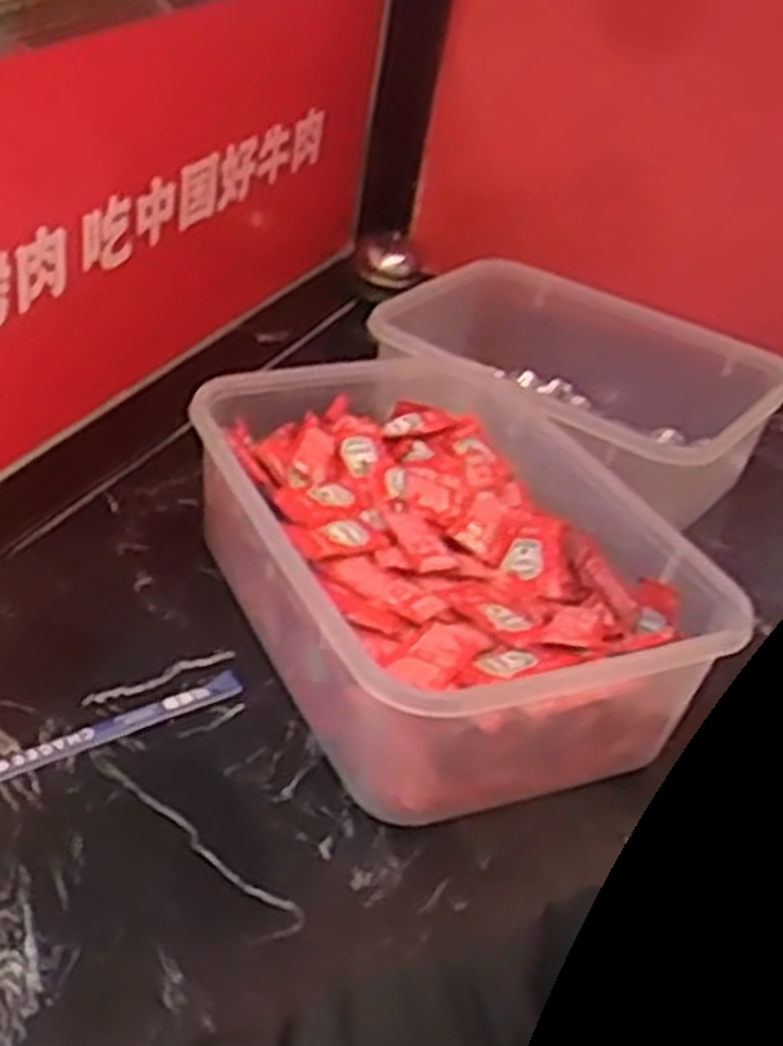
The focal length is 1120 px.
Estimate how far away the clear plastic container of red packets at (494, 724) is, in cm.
74.4
